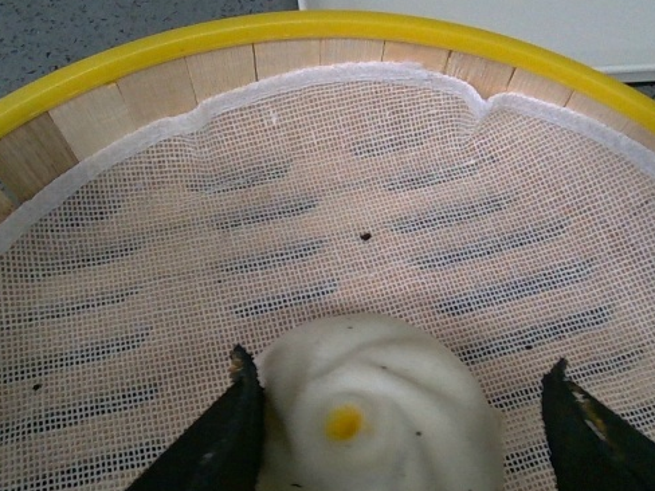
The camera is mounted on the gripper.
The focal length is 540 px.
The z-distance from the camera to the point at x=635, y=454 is 7.1 centimeters.
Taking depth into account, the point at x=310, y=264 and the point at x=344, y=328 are 3.5 centimeters apart.
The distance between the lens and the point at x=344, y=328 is 10.9 centimeters.
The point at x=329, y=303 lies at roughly 13.6 centimeters from the camera.
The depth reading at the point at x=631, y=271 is 14.0 centimeters.
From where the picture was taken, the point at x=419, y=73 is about 14.9 centimeters away.
